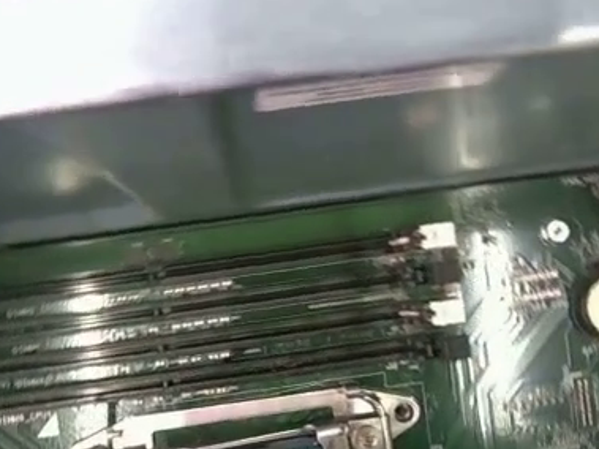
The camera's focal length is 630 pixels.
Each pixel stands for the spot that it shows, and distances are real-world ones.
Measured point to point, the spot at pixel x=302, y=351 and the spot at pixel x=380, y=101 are 10.8 centimeters apart.
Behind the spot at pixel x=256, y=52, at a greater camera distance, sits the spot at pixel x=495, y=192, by 12.3 centimeters.
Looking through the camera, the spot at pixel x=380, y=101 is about 8.7 centimeters away.
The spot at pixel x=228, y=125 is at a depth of 8.7 centimeters.
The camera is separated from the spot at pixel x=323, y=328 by 18.1 centimeters.
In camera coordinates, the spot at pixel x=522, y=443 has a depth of 18.4 centimeters.
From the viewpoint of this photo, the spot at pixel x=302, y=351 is 18.0 centimeters away.
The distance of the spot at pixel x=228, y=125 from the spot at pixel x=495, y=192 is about 12.3 centimeters.
